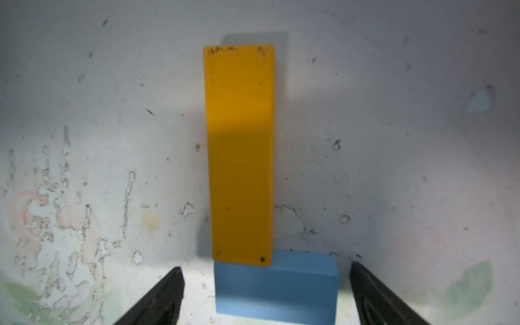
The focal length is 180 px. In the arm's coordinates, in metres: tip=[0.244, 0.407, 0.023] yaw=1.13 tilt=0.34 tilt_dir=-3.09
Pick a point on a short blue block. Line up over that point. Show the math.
Short blue block: at (289, 291)
Spot straight below the gripper: (261, 270)
Offset right in the image ≈ 0.015 m
Offset up in the image ≈ -0.003 m
Image right, in the arm's axes = (cos(yaw), sin(yaw)) = (cos(1.13), sin(1.13)) = (0.427, 0.904)
Image up, in the arm's axes = (-sin(yaw), cos(yaw)) = (-0.904, 0.427)
Move = offset right × image right + offset up × image up = 0.015 × (0.427, 0.904) + (-0.003) × (-0.904, 0.427) = (0.009, 0.012) m
Target = tip + move = (0.244, 0.407) + (0.009, 0.012) = (0.253, 0.419) m
Length of the move = √(0.009² + 0.012²) = 0.015 m
Lined up before the move (within 0.02 m)? 0.015 < 0.02, so yes
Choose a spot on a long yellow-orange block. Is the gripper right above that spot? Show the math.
Long yellow-orange block: at (239, 68)
Spot straight below the gripper: (261, 270)
Offset right in the image ≈ -0.009 m
Offset up in the image ≈ 0.089 m
Image right, in the arm's axes = (cos(yaw), sin(yaw)) = (cos(1.13), sin(1.13)) = (0.427, 0.904)
Image up, in the arm's axes = (-sin(yaw), cos(yaw)) = (-0.904, 0.427)
Move = offset right × image right + offset up × image up = -0.009 × (0.427, 0.904) + 0.089 × (-0.904, 0.427) = (-0.084, 0.030) m
Target = tip + move = (0.244, 0.407) + (-0.084, 0.030) = (0.160, 0.437) m
Length of the move = √((-0.084)² + 0.030²) = 0.089 m
Lined up (within 0.02 m)? 0.089 ≥ 0.02, so no
